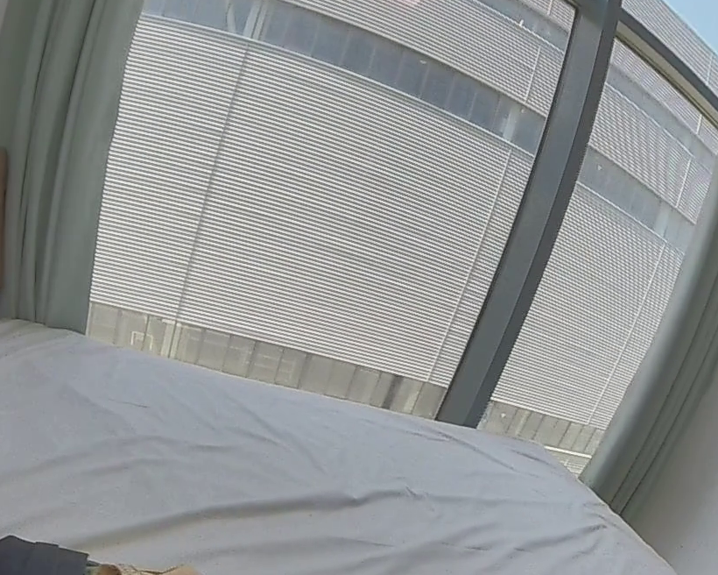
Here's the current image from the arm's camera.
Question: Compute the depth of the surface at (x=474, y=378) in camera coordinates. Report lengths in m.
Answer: 1.650 m

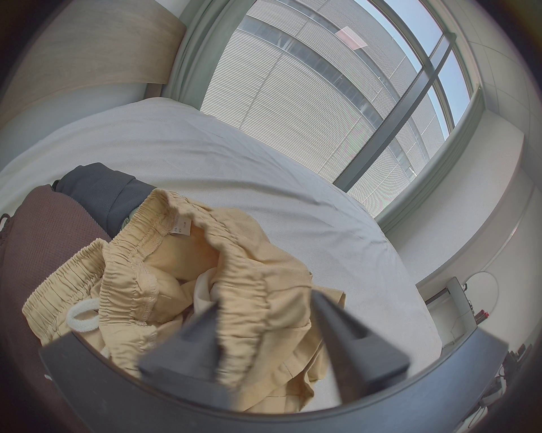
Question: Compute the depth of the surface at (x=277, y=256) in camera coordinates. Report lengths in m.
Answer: 0.095 m

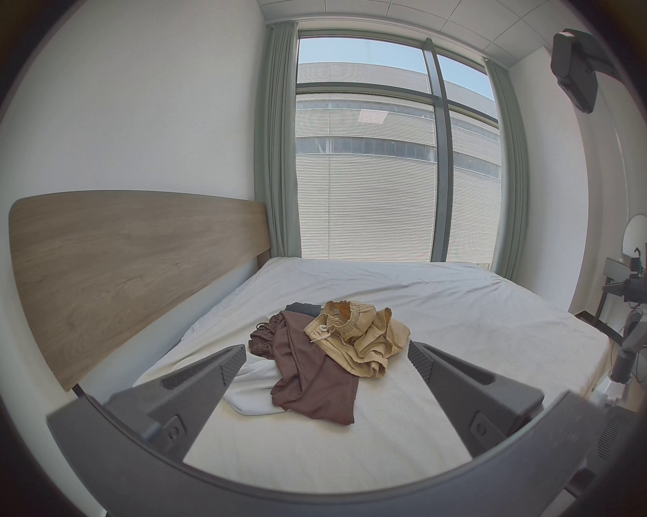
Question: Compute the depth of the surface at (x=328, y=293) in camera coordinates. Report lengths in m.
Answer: 0.849 m

